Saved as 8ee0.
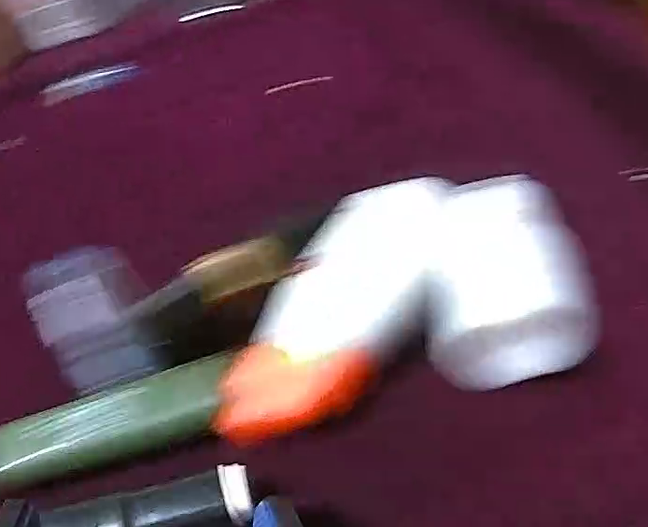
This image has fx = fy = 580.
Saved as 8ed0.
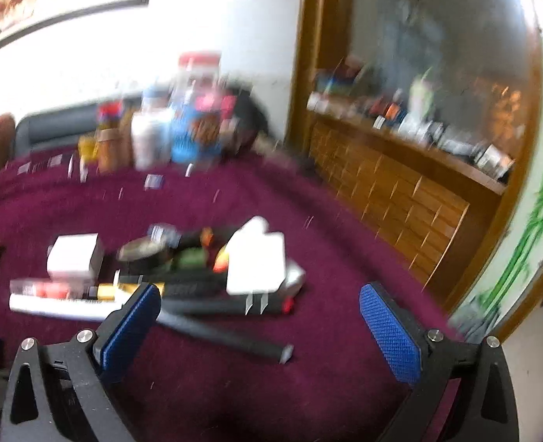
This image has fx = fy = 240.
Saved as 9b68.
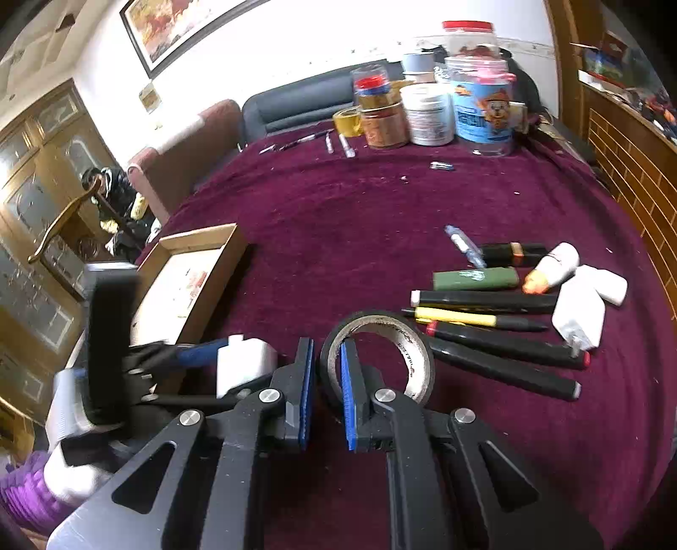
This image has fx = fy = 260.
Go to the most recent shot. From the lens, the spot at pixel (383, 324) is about 13 centimeters away.
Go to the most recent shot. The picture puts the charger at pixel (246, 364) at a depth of 18 centimeters.
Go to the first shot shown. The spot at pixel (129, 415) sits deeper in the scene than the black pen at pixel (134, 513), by 2 centimeters.
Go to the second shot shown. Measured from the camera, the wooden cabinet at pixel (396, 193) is 81 centimeters away.
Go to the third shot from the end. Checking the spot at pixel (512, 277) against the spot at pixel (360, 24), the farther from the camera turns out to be the spot at pixel (360, 24).
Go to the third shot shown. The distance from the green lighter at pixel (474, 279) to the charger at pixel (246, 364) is 20 centimeters.
